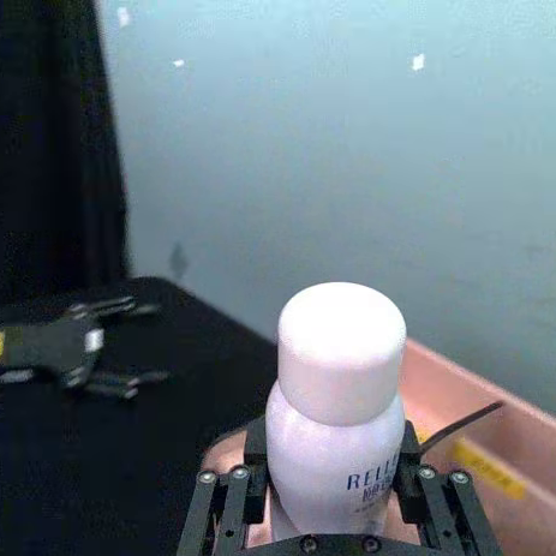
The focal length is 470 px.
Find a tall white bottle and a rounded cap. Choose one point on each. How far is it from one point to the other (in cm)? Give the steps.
Tall white bottle: pixel (333, 411), depth ≈ 11.7 cm
Rounded cap: pixel (341, 330), depth ≈ 11.3 cm
Offset across the image ≈ 2.0 cm
Depth offset = 11.7 − 11.3 = 0.4 cm
Total distance = √(offset across the image² + depth offset²) = √(2.0² + 0.4²) = 2.0 cm
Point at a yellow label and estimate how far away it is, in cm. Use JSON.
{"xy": [501, 480], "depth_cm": 28.0}
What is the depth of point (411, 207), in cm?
45.8
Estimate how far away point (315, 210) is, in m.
0.561
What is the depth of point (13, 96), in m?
0.810
